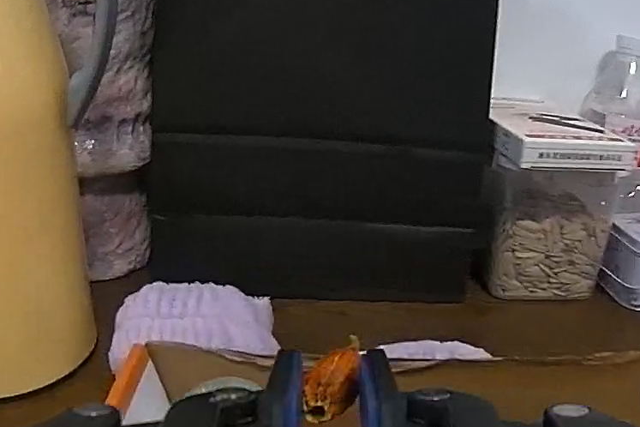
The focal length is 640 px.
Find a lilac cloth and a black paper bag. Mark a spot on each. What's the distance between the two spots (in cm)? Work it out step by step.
Lilac cloth: at (193, 321), depth ≈ 35.6 cm
Black paper bag: at (330, 77), depth ≈ 45.6 cm
Offset in the image plane ≈ 17.9 cm
Depth offset = 45.6 - 35.6 = 10.0 cm
Straight-line distance = sqrt(offset in the image plane^2 + depth offset^2) = sqrt(17.9^2 + 10.0^2) = 20.5 cm
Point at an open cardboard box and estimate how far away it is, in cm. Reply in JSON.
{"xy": [193, 364], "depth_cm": 29.9}
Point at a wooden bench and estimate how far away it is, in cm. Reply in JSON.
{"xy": [570, 326], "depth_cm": 47.8}
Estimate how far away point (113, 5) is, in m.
0.326
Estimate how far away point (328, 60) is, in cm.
45.2
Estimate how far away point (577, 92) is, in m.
0.576
